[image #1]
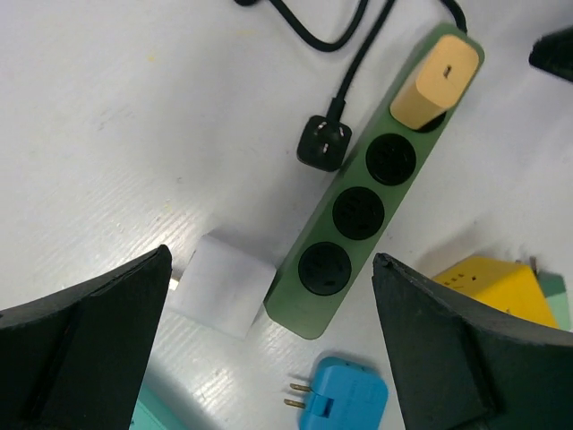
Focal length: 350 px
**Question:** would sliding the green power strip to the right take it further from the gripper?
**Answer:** yes

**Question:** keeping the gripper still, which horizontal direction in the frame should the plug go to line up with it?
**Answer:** left

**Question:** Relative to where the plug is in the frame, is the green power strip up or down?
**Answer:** up

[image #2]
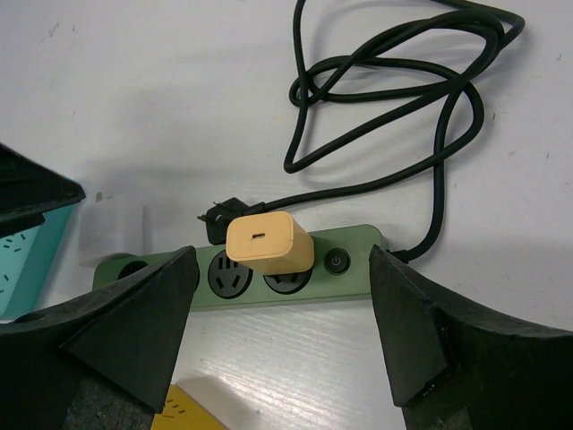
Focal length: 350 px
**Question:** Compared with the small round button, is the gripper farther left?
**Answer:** yes

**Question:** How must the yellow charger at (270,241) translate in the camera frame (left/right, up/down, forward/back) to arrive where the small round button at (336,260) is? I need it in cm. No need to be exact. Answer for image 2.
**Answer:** right by 4 centimetres, then down by 1 centimetre, then forward by 3 centimetres

